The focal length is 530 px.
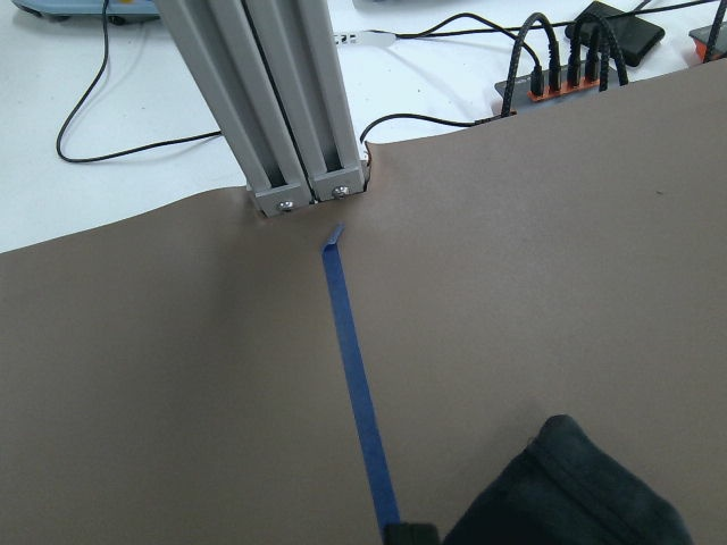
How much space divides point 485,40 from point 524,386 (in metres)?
0.379

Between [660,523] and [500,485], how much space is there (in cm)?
6.0

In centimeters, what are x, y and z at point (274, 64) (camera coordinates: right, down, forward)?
(-3.8, -8.7, 22.1)

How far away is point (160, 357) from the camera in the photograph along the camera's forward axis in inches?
11.18

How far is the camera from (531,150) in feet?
1.033

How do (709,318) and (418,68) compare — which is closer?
(709,318)

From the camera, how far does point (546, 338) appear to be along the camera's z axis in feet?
0.860

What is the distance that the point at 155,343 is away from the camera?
0.288 metres

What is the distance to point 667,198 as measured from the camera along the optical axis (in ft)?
0.949

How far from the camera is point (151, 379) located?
10.97 inches

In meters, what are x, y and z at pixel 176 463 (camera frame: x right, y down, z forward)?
(-0.092, 0.095, 0.257)

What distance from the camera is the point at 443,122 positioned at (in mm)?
457

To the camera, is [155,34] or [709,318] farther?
[155,34]

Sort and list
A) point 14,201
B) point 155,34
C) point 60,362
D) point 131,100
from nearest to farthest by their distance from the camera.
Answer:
point 60,362, point 14,201, point 131,100, point 155,34

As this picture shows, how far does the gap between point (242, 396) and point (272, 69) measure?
0.519 ft

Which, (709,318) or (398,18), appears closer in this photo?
(709,318)

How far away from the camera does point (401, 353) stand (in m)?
0.268

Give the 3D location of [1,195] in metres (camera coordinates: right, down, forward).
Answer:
(-0.346, -0.071, 0.498)

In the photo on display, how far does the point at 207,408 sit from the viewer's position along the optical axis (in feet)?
0.878

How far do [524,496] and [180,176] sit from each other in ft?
1.312

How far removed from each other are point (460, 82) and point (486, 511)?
38.4 centimetres

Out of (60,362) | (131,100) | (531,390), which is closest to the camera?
(531,390)

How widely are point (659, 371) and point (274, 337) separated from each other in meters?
0.191
